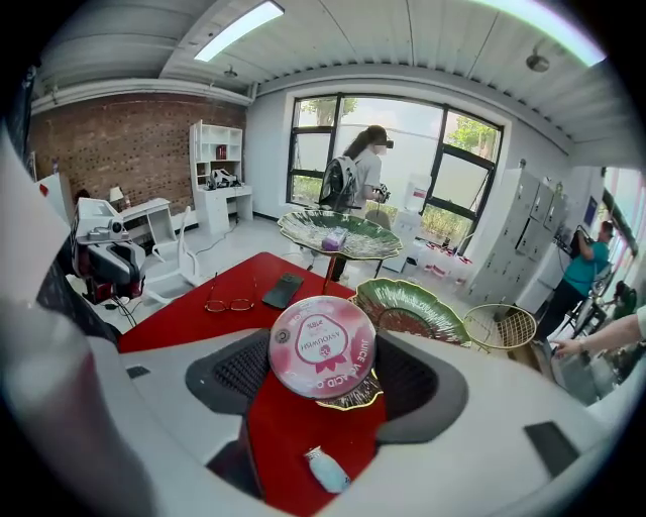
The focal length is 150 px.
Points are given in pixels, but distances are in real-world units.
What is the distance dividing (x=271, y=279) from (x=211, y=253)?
6.703ft

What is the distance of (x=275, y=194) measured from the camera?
3.048 meters

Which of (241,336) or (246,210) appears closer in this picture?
(241,336)

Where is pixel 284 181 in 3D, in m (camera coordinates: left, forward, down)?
(0.809, 3.006, -1.611)

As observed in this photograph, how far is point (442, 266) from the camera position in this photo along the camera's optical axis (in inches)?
73.88

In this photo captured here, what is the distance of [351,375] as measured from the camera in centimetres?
7.1

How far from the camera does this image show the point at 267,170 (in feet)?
9.398

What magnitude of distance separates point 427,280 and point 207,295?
2524 millimetres

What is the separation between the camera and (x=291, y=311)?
0.319 feet

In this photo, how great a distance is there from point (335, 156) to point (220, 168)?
2.361 meters

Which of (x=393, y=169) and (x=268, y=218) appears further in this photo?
(x=268, y=218)

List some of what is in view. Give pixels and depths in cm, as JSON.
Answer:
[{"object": "green dish", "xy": [409, 308], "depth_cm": 21.6}, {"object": "round pink tin", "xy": [321, 346], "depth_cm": 8.1}, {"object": "gold-rimmed dish", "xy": [355, 397], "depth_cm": 20.5}, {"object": "dish straight ahead", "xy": [294, 227], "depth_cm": 20.3}]

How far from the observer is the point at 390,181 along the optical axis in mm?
2244

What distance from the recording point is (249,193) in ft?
9.400

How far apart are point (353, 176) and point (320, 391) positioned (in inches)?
45.56

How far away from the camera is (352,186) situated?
102.7cm

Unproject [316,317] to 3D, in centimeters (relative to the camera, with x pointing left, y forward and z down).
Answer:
(0.4, 9.3, 3.8)

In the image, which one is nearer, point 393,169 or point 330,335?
point 330,335
